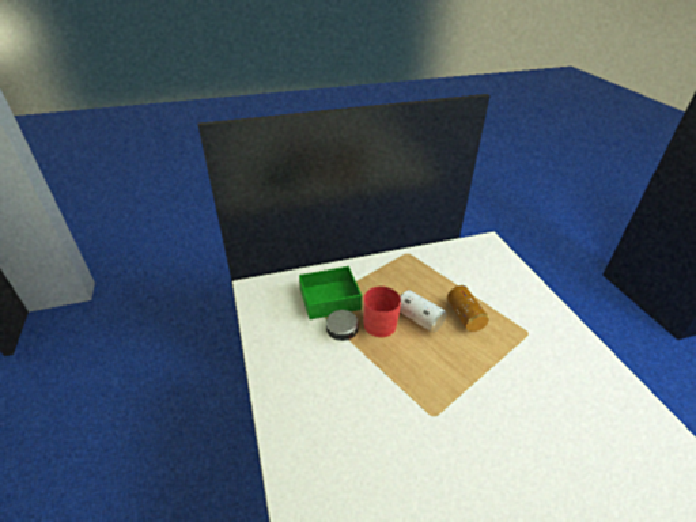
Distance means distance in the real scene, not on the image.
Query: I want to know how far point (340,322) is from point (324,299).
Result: approximately 130 mm
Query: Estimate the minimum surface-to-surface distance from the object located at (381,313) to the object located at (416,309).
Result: approximately 13 mm
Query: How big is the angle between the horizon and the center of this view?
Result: approximately 39 degrees
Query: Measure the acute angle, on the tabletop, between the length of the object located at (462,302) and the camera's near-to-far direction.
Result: approximately 17 degrees
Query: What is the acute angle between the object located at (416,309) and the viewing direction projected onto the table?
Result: approximately 48 degrees
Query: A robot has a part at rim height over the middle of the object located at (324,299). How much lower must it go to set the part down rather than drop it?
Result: approximately 52 mm
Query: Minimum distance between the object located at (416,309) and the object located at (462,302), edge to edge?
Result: approximately 35 mm
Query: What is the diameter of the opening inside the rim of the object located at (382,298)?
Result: approximately 94 mm
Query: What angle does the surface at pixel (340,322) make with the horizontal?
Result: approximately 0 degrees
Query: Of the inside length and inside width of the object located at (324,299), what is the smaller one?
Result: approximately 122 mm
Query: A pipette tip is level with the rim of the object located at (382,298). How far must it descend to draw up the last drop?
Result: approximately 96 mm
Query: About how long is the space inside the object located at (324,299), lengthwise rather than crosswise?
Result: approximately 142 mm
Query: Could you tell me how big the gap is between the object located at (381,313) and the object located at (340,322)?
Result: approximately 15 mm
